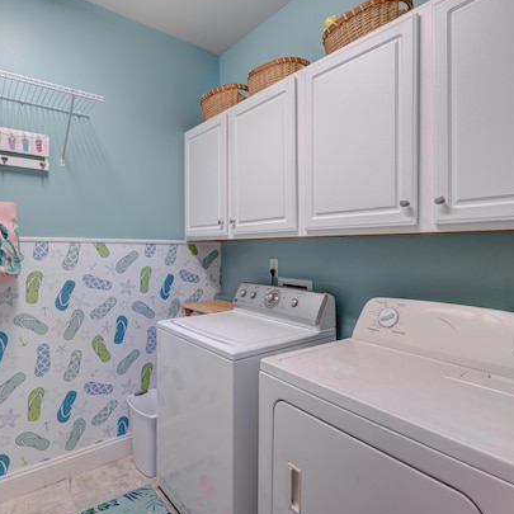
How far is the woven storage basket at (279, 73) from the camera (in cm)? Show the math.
Edges: (247, 91), (307, 59)
Physical span ~ 32.9 cm
Span in the image = sqrt((307 - 247)**2 + (91 - 59)**2) = 68 px
Focal length ~ 340 px
Depth = focal length * physical span / span in the image = 340 * 32.9 / 68 = 164.5 cm
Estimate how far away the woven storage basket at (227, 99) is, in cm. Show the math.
Edges: (201, 111), (247, 86)
Physical span ~ 30.7 cm
Span in the image = sqrt((247 - 201)**2 + (111 - 86)**2) = 52 px
Depth = focal length * physical span / span in the image = 340 * 30.7 / 52 = 200.7 cm
